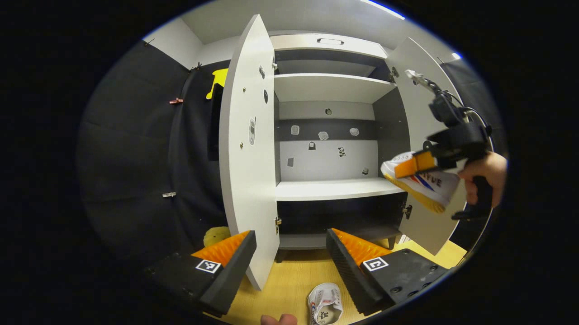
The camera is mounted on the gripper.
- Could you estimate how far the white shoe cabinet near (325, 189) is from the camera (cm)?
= 46.3
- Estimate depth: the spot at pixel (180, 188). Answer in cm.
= 72.5
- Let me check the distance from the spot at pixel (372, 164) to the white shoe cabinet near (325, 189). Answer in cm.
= 36.2
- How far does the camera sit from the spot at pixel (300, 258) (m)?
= 0.458
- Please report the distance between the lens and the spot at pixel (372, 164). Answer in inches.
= 25.4
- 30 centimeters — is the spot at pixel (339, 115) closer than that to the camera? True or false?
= false
